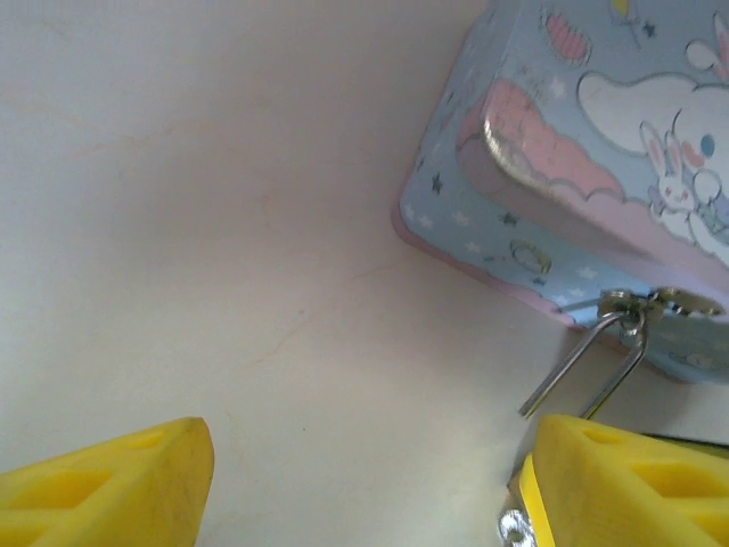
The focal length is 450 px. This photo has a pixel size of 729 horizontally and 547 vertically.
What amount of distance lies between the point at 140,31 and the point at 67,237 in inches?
3.32

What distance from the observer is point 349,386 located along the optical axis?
166 millimetres

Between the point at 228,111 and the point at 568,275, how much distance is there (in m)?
0.140

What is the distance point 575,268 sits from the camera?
147 millimetres

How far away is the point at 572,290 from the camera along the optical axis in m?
0.163

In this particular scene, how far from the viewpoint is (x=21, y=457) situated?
0.438 feet

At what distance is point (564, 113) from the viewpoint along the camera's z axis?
12.3 centimetres

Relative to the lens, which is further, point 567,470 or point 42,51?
point 42,51

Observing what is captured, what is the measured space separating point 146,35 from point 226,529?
18.0cm

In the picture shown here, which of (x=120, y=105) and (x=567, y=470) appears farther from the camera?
(x=120, y=105)

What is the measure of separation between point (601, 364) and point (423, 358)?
88 mm

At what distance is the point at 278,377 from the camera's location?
0.522 feet

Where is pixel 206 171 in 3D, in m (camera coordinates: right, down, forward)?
(-0.059, -0.037, 0.166)

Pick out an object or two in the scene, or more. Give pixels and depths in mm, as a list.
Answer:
- shackle (588, 359): 199 mm
- box (591, 148): 123 mm

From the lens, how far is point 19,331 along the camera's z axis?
5.49 inches

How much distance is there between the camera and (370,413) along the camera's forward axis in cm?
16.6

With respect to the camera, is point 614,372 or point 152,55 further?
point 614,372

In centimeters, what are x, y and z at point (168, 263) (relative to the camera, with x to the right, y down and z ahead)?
(-6.9, -0.2, 15.6)
